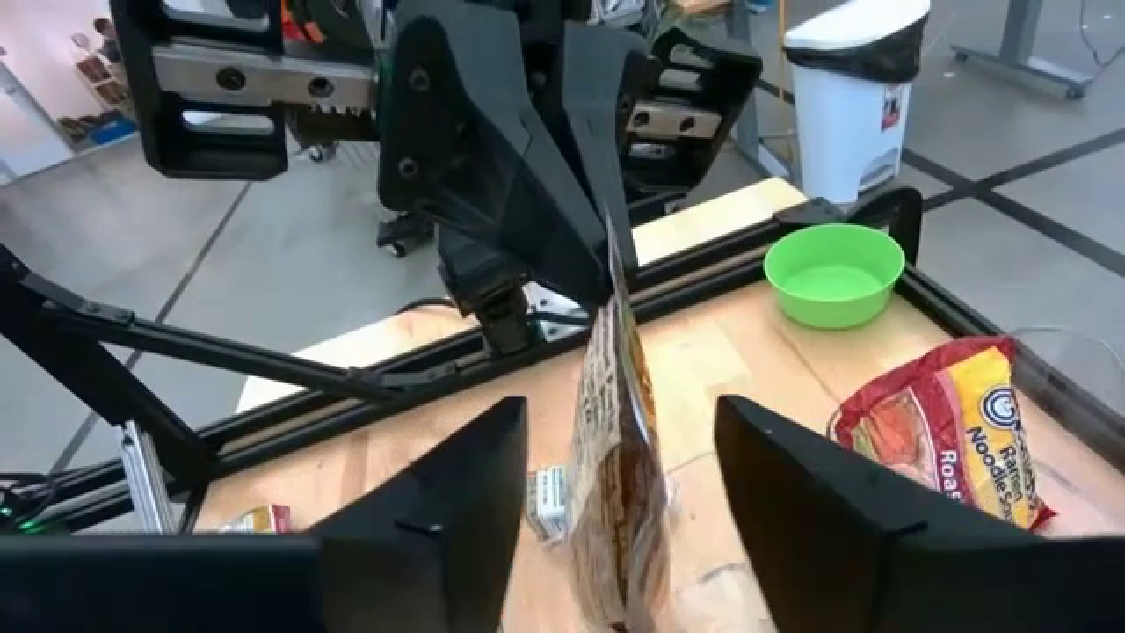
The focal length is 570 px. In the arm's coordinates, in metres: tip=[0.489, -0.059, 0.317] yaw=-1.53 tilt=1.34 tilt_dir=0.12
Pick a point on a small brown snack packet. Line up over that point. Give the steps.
Small brown snack packet: pixel (614, 447)
Going straight down, the gripper lands at: (621, 418)
Gap right in the picture: about -0.003 m
Gap up in the picture: about -0.004 m
Picture right, in the arm's axes = (cos(yaw), sin(yaw)) = (cos(-1.53), sin(-1.53)) = (0.041, -0.999)
Picture up, in the arm's axes = (-sin(yaw), cos(yaw)) = (0.999, 0.041)
Move = gap right * picture right + gap up * picture up = -0.003 * (0.041, -0.999) + (-0.004) * (0.999, 0.041) = (-0.004, 0.003) m
New position = tip + move = (0.489, -0.059) + (-0.004, 0.003) = (0.485, -0.056) m
Distance to move = sqrt((-0.004)^2 + 0.003^2) = 0.005 m
Lined up already (within 0.02 m)? 0.005 < 0.02, so yes
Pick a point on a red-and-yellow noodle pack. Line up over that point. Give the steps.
Red-and-yellow noodle pack: pixel (943, 431)
Going straight down, the gripper lands at: (621, 418)
Gap right in the picture: about 0.145 m
Gap up in the picture: about 0.143 m (measured parallel to the ground, though from here the point appears below the landing spot)
Picture right, in the arm's axes = (cos(yaw), sin(yaw)) = (cos(-1.53), sin(-1.53)) = (0.041, -0.999)
Picture up, in the arm's axes = (-sin(yaw), cos(yaw)) = (0.999, 0.041)
Move = gap right * picture right + gap up * picture up = 0.145 * (0.041, -0.999) + 0.143 * (0.999, 0.041) = (0.149, -0.139) m
New position = tip + move = (0.489, -0.059) + (0.149, -0.139) = (0.638, -0.198) m
Distance to move = sqrt(0.149^2 + (-0.139)^2) = 0.204 m
Lined up already (within 0.02 m)? 0.204 >= 0.02, so no
